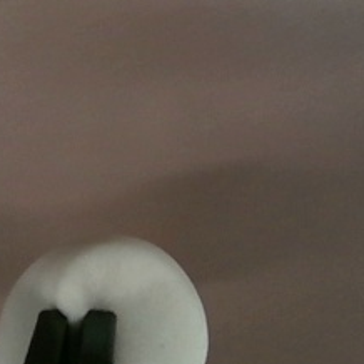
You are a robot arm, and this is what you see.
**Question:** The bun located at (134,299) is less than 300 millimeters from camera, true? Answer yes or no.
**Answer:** yes

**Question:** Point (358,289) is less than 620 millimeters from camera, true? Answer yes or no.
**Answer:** yes

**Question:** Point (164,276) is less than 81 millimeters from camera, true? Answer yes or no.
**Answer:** no

